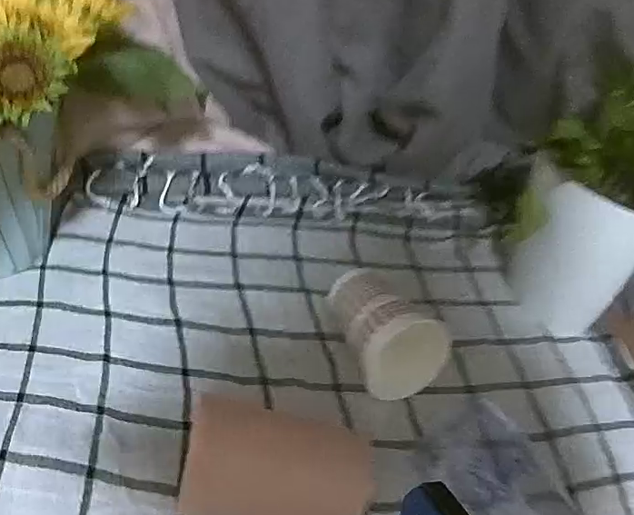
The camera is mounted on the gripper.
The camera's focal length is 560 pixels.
Can you measure the surface at [20, 86] to the surface at [549, 281] in centimeters?
around 47.8 cm
Say the depth of the surface at [549, 281]. (in centimeters)
around 51.3 cm
Is the surface at [80, 24] nearer to the camera than the surface at [103, 244], or the other way round?
the surface at [80, 24]
What's the camera's distance to the surface at [385, 252] in centimeters?
around 58.4 cm
Say the depth of the surface at [24, 460]. (in centimeters)
around 30.5 cm
what is distance of the surface at [397, 20] to the camera
(in centimeters)
around 52.3 cm
Estimate the real-world distance between the surface at [397, 20] and the surface at [103, 244]. (in centimeters)
around 37.0 cm
